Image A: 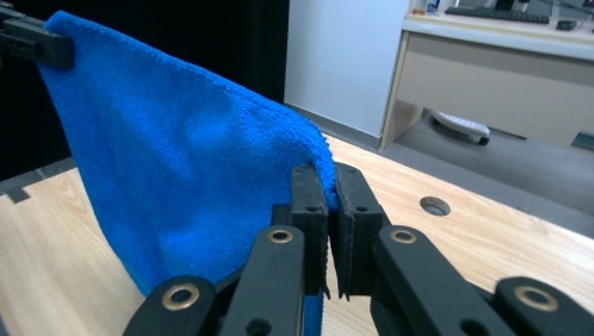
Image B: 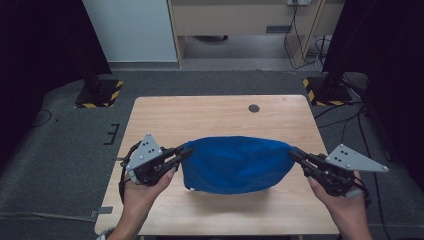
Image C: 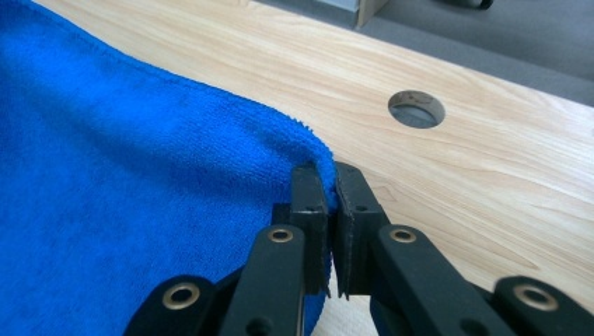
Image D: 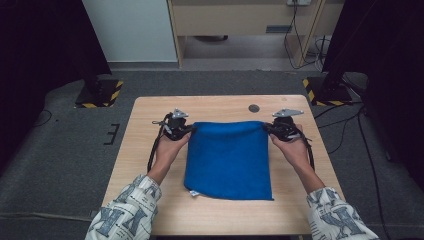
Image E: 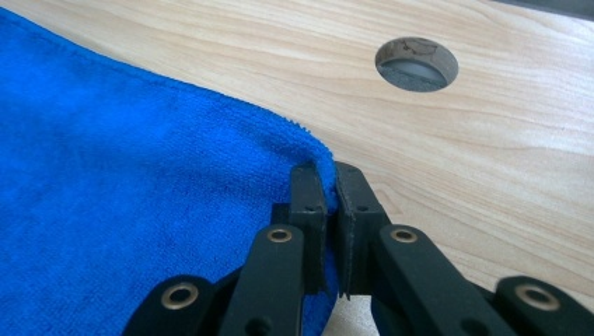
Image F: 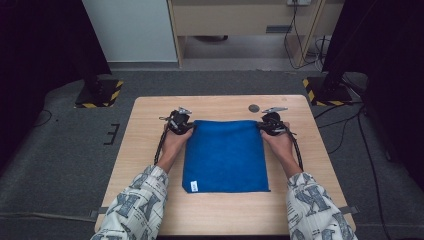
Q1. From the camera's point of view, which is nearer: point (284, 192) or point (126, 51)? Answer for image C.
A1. point (284, 192)

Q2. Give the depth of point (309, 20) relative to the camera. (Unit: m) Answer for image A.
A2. 1.82

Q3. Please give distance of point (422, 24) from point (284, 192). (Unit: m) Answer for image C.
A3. 1.62

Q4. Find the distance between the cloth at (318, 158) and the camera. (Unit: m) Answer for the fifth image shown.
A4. 0.12

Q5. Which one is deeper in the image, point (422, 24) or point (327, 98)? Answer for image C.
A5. point (422, 24)

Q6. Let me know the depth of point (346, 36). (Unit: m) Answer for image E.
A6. 0.21

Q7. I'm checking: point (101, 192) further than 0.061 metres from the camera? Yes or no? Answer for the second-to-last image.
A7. yes

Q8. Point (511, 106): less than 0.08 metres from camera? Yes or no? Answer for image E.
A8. no

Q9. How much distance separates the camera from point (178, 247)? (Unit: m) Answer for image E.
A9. 0.12

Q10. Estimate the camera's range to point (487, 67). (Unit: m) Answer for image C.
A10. 1.25

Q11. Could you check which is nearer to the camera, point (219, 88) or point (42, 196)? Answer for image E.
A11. point (42, 196)

